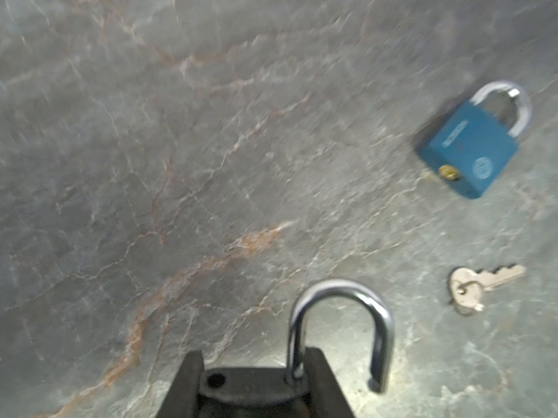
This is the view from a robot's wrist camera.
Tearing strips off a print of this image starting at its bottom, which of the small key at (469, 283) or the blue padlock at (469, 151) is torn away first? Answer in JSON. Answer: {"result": "the small key"}
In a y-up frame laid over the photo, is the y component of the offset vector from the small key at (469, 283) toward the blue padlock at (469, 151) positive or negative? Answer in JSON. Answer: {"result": "positive"}
